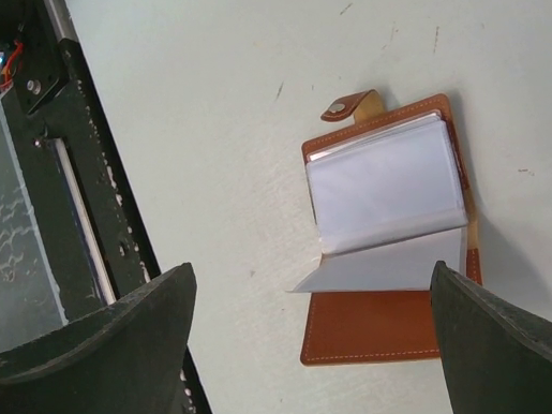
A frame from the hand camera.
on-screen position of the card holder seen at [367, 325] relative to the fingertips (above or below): below
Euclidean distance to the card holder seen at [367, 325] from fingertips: 11.2 centimetres
